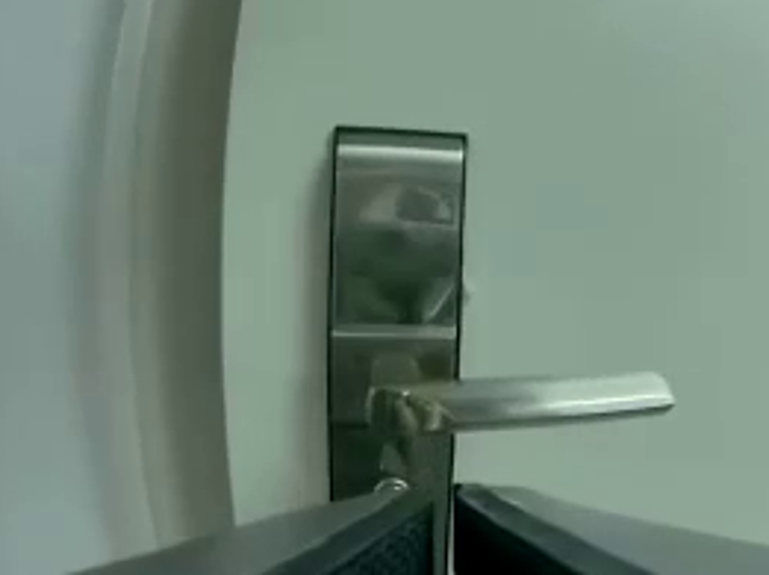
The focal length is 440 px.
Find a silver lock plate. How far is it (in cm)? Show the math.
Pixel: (396, 260)
Endpoints: (329, 311), (461, 316)
Size in the image = sqrt((461 - 329)**2 + (316 - 311)**2) = 132 px
Physical size ~ 6.7 cm
Distance from the camera = focal length * physical size / size in the image = 440 * 6.7 / 132 = 22.3 cm
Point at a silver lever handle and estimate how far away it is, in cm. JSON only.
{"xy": [546, 399], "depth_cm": 17.9}
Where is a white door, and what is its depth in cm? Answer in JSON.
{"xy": [767, 54], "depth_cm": 25.2}
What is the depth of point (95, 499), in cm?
29.0
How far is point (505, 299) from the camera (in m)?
0.240
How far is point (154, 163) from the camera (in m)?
0.261
